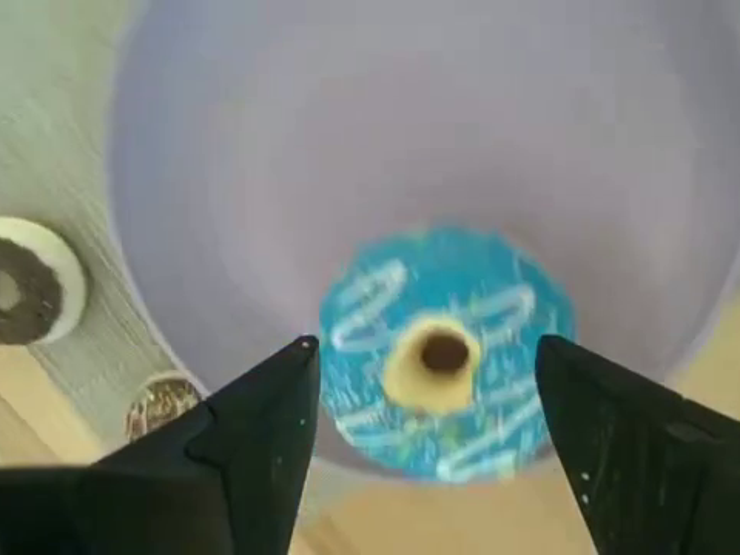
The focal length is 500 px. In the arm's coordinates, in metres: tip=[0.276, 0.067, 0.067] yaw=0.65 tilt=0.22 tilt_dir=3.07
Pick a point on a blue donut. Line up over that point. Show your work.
Blue donut: at (435, 375)
Spot straight below the gripper: (450, 314)
Gap right in the image ≈ -0.006 m
Gap up in the image ≈ -0.022 m
Image right, in the arm's axes = (cos(yaw), sin(yaw)) = (cos(0.65), sin(0.65)) = (0.796, 0.605)
Image up, in the arm's axes = (-sin(yaw), cos(yaw)) = (-0.605, 0.796)
Move = gap right × image right + gap up × image up = -0.006 × (0.796, 0.605) + (-0.022) × (-0.605, 0.796) = (0.009, -0.021) m
Target = tip + move = (0.276, 0.067) + (0.009, -0.021) = (0.285, 0.046) m
Distance to move = √(0.009² + (-0.021)²) = 0.023 m
Lined up to begin with (within 0.02 m)? 0.023 ≥ 0.02, so no
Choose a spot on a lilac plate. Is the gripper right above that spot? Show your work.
Lilac plate: at (285, 137)
Spot straight below the gripper: (450, 314)
Gap right in the image ≈ -0.060 m
Gap up in the image ≈ 0.053 m
Image right, in the arm's axes = (cos(yaw), sin(yaw)) = (cos(0.65), sin(0.65)) = (0.796, 0.605)
Image up, in the arm's axes = (-sin(yaw), cos(yaw)) = (-0.605, 0.796)
Move = gap right × image right + gap up × image up = -0.060 × (0.796, 0.605) + 0.053 × (-0.605, 0.796) = (-0.080, 0.006) m
Target = tip + move = (0.276, 0.067) + (-0.080, 0.006) = (0.196, 0.073) m
Distance to move = √((-0.080)² + 0.006²) = 0.080 m
Lined up (within 0.02 m)? 0.080 ≥ 0.02, so no
